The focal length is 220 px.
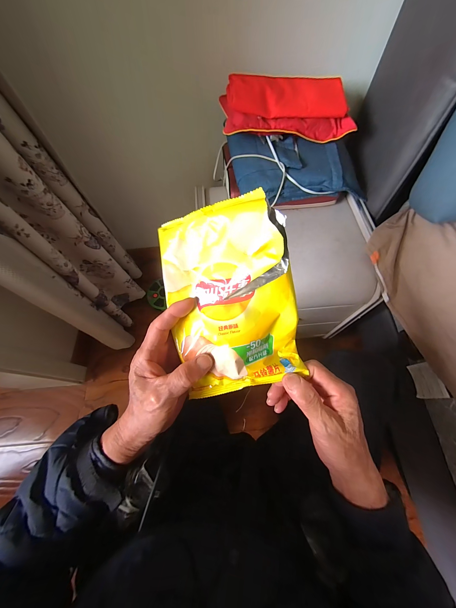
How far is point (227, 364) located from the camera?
0.235 m

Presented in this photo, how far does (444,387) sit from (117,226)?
3.393ft

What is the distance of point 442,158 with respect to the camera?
16.08 inches

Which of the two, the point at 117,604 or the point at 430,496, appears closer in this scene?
the point at 117,604

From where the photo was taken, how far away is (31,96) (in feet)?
1.426

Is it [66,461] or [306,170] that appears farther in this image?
[306,170]

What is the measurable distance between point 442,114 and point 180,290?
55.4 centimetres

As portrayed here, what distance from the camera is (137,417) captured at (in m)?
0.229

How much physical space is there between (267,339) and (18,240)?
0.557m

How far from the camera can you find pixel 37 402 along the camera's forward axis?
2.687ft

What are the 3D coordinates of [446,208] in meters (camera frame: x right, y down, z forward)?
(0.414, -0.181, 0.421)

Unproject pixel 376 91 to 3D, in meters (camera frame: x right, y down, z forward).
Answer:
(0.345, -0.495, 0.516)

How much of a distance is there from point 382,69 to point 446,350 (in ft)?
2.058

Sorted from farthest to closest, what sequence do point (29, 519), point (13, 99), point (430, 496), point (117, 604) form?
point (430, 496), point (13, 99), point (29, 519), point (117, 604)

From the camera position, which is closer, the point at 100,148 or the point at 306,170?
the point at 306,170

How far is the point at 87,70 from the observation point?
481 mm

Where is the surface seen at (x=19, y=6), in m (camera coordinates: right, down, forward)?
(-0.353, -0.504, 0.376)

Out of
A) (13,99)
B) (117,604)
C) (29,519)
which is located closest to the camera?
(117,604)

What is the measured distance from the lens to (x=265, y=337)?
0.785 feet

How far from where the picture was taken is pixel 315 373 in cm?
24.4

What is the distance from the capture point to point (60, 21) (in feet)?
1.373

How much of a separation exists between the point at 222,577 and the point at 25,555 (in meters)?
0.192

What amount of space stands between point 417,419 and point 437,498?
166mm
